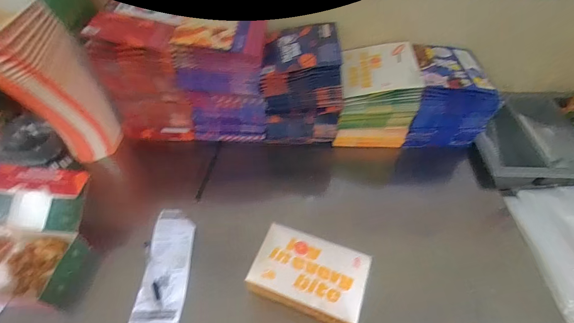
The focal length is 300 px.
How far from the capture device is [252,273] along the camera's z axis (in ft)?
1.537

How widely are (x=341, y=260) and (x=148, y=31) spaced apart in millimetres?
549

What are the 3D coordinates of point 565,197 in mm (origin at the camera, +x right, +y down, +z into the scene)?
(562, 73, 608)

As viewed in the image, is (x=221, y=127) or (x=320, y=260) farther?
(x=221, y=127)

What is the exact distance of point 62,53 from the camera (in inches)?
21.96

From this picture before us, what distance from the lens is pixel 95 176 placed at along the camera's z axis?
74.1 cm

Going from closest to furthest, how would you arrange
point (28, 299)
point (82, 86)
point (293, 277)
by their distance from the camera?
point (293, 277) → point (28, 299) → point (82, 86)

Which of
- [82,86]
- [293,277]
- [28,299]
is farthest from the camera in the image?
[82,86]

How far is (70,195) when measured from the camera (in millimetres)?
521

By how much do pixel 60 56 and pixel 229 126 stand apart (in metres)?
0.338

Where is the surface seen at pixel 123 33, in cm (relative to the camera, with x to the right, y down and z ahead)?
(-30.4, -24.0, 56.2)

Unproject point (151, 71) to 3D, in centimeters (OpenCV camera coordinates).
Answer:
(-26.8, -17.8, 59.8)

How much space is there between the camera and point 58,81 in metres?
0.553

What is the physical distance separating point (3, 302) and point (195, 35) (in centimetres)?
56.0

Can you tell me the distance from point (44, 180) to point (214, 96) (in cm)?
34.0

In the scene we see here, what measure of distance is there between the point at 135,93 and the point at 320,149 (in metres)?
0.432

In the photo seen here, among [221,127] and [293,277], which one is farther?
[221,127]

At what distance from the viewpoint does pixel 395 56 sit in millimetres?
673

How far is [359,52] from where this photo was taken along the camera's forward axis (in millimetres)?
726

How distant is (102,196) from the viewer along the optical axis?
763mm

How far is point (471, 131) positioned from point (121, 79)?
2.505ft

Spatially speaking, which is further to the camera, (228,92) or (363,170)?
(363,170)

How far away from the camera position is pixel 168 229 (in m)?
0.579
